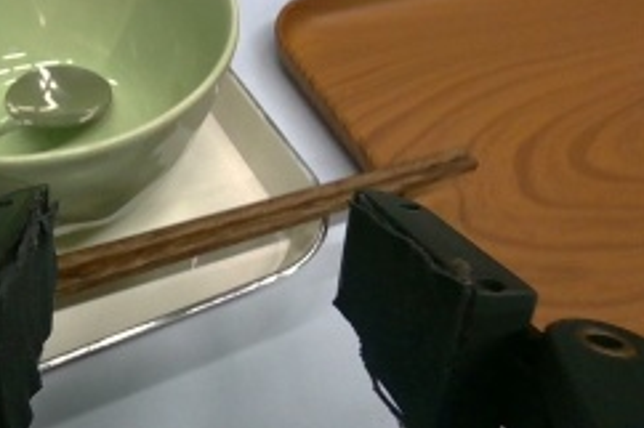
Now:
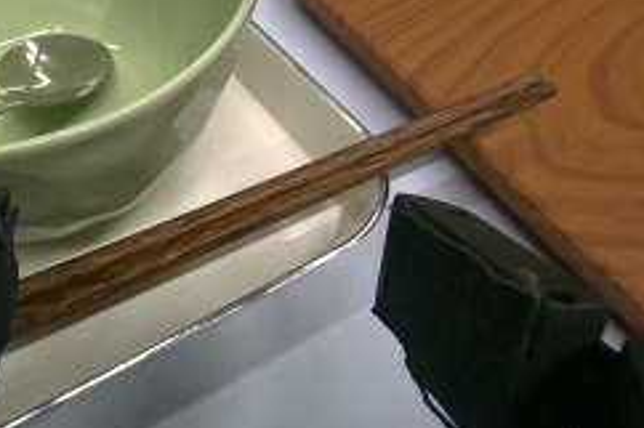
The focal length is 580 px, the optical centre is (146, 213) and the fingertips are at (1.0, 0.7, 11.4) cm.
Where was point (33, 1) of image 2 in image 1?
[49, 34]
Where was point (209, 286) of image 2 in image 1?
[165, 293]
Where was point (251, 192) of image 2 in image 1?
[211, 218]
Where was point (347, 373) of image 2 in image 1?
[273, 379]
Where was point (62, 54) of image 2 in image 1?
[70, 83]
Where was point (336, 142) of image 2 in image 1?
[292, 185]
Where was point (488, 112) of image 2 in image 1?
[417, 176]
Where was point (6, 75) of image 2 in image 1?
[19, 96]
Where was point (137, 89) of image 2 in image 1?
[128, 121]
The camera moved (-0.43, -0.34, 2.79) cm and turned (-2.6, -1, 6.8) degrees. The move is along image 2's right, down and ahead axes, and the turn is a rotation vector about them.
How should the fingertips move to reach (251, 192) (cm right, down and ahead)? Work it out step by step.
Match in image 1: (211, 218)
Lens distortion: small
With the camera's turn undone = (211, 218) rotated by (2.6, 1, -6.8) degrees = (220, 183)
Parallax in x = 220 − 251 = -31 px
Pixels from centre = 220 − 146 = 74 px
Depth = (focal length × move right − pixels from centre × move ahead) ÷ parallax = (580 × (-0.43) − 74 × 2.79) ÷ (-31) = (-249.4 − 206.46) ÷ (-31) = -455.86 ÷ (-31) = 14.7 cm
Right of the camera = (x − centre x) × depth ÷ focal length = (251 − 146) × 14.7 ÷ 580 = 2.7 cm
Down from the camera = (y − centre y) × depth ÷ focal length = (192 − 213) × 14.7 ÷ 580 = -0.5 cm
Offset = (right, down, depth) − fingertips = (2.7, -0.5, 14.7) − (1.0, 0.7, 11.4) = (1.7, -1.2, 3.3) cm
Is that point where the fingertips would close? no
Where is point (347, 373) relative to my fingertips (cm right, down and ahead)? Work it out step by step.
Match in image 1: (273, 379)
Lens distortion: small
With the camera's turn undone = (273, 379) rotated by (2.6, 1, -6.8) degrees = (299, 335)
Parallax in x = 299 − 347 = -48 px
Pixels from centre = 299 − 146 = 153 px
Depth = (focal length × move right − pixels from centre × move ahead) ÷ parallax = (580 × (-0.43) − 153 × 2.79) ÷ (-48) = (-249.4 − 426.87) ÷ (-48) = -676.27 ÷ (-48) = 14.1 cm
Right of the camera = (x − centre x) × depth ÷ focal length = (347 − 146) × 14.1 ÷ 580 = 4.9 cm
Down from the camera = (y − centre y) × depth ÷ focal length = (373 − 213) × 14.1 ÷ 580 = 3.9 cm
Offset = (right, down, depth) − fingertips = (4.9, 3.9, 14.1) − (1.0, 0.7, 11.4) = (3.9, 3.2, 2.7) cm
Is that point where the fingertips would close? no
